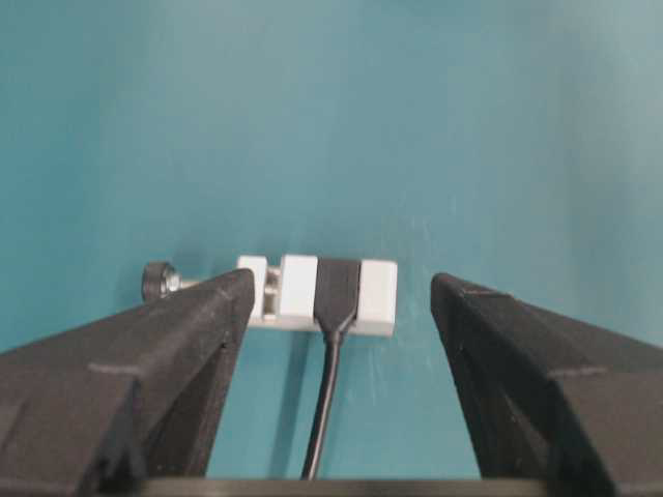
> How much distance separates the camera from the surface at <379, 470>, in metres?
0.265 m
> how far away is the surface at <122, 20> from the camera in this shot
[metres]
0.358 m
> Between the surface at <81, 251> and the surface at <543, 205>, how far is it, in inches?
8.5 in
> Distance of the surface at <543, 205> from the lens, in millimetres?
310 mm
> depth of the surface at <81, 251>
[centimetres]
30.5 cm
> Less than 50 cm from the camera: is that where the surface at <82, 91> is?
yes
